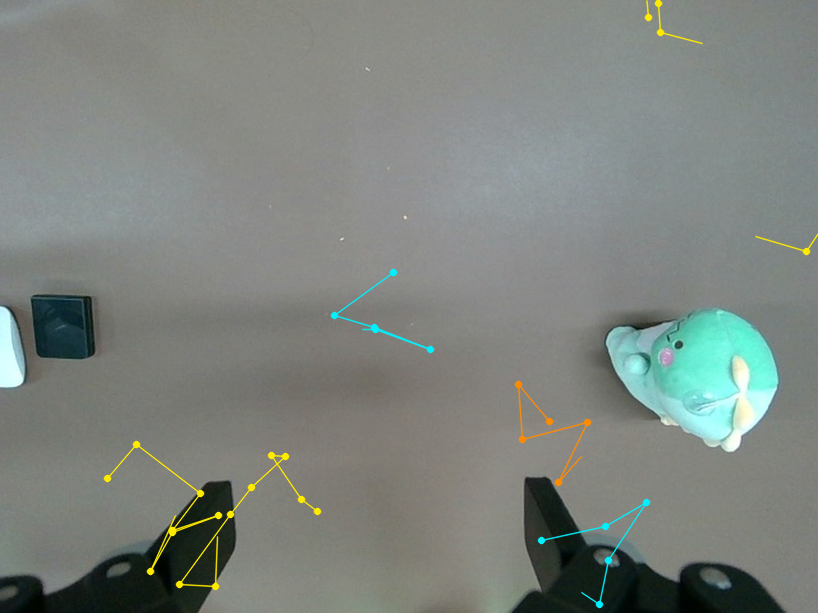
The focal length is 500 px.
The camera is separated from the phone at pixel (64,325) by 63.8 cm.
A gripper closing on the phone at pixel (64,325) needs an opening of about 7.6 cm.
